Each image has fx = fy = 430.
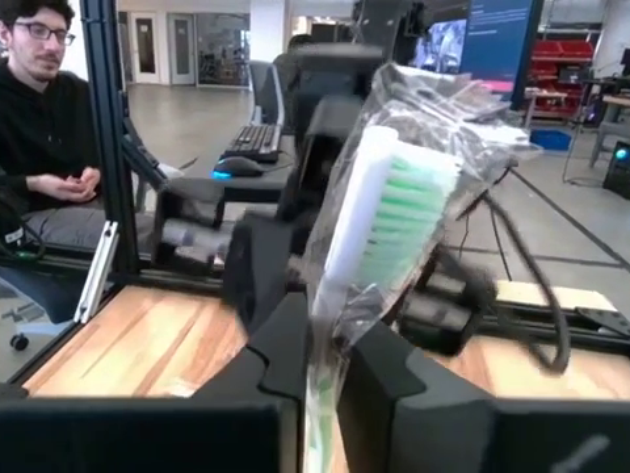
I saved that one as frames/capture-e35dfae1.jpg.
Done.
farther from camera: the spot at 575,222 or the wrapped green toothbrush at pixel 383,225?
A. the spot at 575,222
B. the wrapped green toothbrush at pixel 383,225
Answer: A.
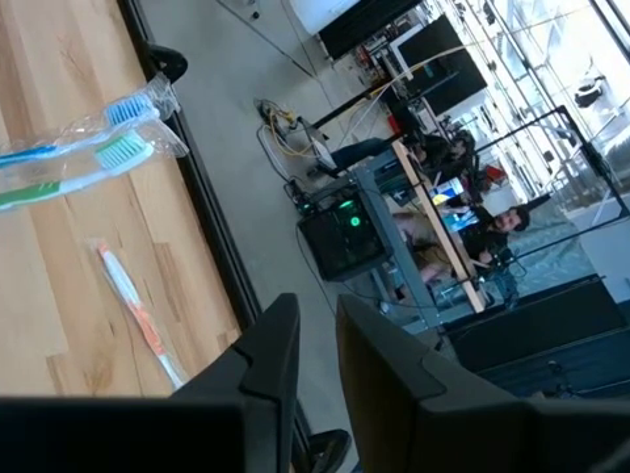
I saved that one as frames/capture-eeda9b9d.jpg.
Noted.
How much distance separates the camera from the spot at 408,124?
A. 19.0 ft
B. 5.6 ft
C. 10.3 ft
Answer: C.
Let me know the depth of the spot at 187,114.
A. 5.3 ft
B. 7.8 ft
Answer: B.
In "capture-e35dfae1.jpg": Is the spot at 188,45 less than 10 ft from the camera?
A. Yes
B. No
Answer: B.
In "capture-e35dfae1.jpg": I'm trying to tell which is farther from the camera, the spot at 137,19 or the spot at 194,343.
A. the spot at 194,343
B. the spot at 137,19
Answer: B.
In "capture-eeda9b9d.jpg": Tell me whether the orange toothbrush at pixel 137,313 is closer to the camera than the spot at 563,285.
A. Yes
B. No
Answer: A.
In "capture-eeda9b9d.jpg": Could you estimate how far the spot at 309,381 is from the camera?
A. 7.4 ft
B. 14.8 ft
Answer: A.
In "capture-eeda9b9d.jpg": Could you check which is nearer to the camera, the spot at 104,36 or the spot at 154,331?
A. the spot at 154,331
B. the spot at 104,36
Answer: A.
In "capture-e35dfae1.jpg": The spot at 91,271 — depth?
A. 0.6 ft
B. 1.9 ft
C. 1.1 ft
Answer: B.
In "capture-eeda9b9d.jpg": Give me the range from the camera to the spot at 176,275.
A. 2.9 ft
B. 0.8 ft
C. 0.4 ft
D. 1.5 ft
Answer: D.
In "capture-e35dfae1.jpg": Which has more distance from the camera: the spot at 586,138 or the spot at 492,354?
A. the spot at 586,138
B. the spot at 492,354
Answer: A.
